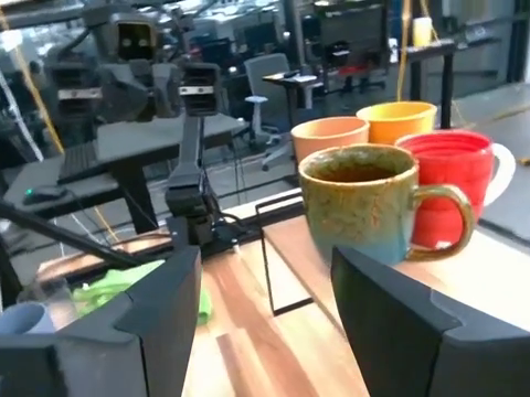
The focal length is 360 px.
- Relative to the hand, does the handle located at (432,191) fall on the left or right?
- right
- distance left right from fingers to the red mug? Use cm. A rough figure will do.
- 18 cm to the right
- Find the depth of the red mug. Use cm. A rough figure will do.
- 32 cm
